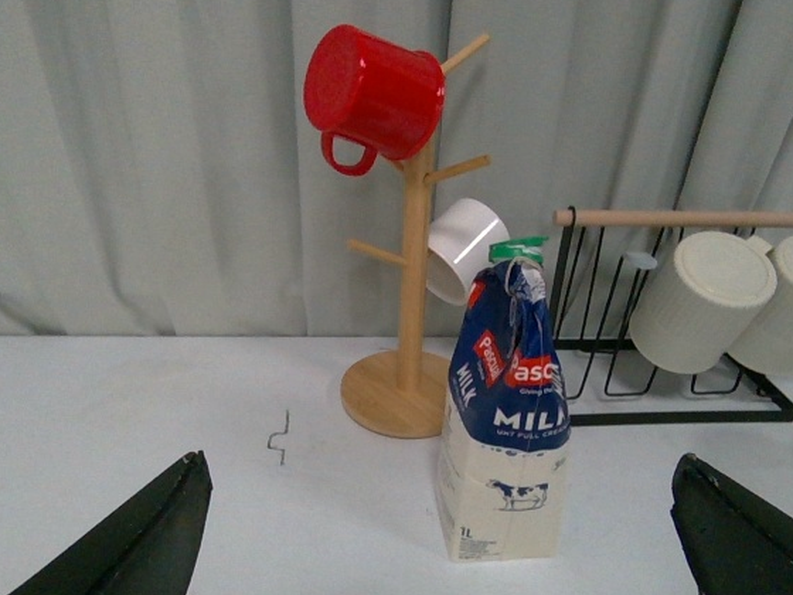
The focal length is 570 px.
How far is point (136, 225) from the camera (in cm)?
53.7
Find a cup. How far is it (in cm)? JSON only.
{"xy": [374, 92], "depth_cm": 34.4}
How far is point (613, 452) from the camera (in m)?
0.48
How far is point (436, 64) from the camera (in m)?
0.38
